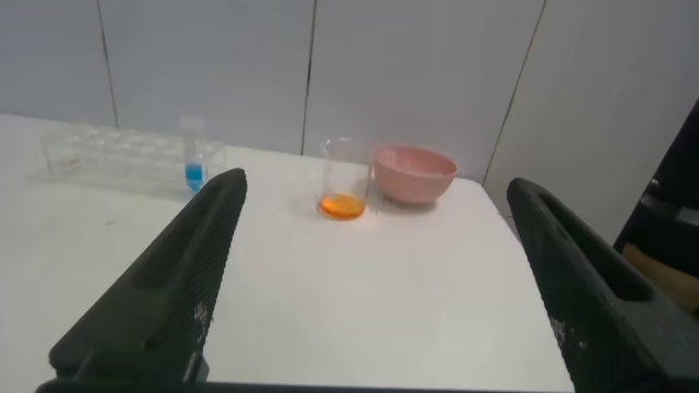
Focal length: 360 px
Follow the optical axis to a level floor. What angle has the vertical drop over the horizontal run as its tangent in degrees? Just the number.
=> 26
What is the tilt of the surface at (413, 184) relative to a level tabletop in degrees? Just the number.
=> 73
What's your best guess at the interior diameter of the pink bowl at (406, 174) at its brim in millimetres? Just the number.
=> 140
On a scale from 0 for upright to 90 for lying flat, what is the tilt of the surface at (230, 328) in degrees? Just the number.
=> 90
